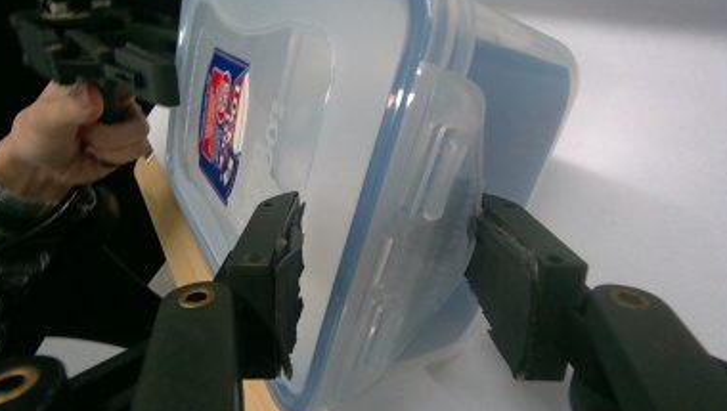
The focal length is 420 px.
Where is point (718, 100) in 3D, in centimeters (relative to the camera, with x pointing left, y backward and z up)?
(-11.5, -13.8, 3.4)

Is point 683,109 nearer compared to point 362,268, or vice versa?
point 362,268

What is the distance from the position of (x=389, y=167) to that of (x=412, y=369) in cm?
11.1

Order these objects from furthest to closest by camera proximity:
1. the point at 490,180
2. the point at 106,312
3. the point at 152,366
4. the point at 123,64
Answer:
the point at 106,312 > the point at 123,64 > the point at 490,180 > the point at 152,366

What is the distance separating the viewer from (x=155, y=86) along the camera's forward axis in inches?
8.11

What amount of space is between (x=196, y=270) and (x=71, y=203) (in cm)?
13.3

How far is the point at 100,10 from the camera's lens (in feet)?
0.864

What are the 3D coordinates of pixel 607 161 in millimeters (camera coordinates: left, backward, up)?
(-87, -151, 16)

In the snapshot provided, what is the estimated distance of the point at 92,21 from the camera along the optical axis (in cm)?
25.5

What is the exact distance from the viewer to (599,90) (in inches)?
6.45

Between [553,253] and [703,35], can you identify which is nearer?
[553,253]

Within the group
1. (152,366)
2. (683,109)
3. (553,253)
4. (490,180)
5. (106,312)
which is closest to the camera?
(152,366)

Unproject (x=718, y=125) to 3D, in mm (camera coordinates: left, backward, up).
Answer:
(-113, -135, 26)

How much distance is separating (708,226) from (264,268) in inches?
5.20

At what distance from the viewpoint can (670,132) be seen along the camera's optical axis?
14.3 centimetres

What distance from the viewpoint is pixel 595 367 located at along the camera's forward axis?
0.210 ft

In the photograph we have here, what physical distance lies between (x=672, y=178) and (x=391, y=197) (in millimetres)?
110

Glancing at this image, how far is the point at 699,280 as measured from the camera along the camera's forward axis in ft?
0.401

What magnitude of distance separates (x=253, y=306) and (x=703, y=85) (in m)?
0.163

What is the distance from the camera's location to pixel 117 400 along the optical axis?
58mm

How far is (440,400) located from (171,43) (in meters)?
0.256

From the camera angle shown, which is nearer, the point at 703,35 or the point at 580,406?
the point at 580,406

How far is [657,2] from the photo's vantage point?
0.165 metres
